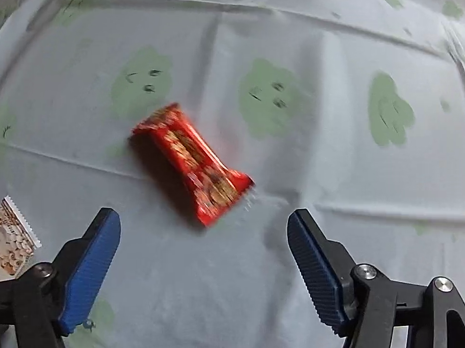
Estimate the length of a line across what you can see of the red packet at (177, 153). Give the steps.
Real size ≈ 7.5 cm
Opposite edges: (144, 120), (231, 207)
Size in the image = √((231 - 144)² + (207 - 120)²) = 123 px
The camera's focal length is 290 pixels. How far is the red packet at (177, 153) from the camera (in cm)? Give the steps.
Depth = focal length · real size / size in the image = 290 · 7.5 / 123 = 17.7 cm
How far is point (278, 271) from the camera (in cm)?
14.4
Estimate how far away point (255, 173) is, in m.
0.173
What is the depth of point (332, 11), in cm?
23.7
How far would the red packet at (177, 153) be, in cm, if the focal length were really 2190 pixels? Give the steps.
Depth = focal length · real size / size in the image = 2190 · 7.5 / 123 = 133.5 cm
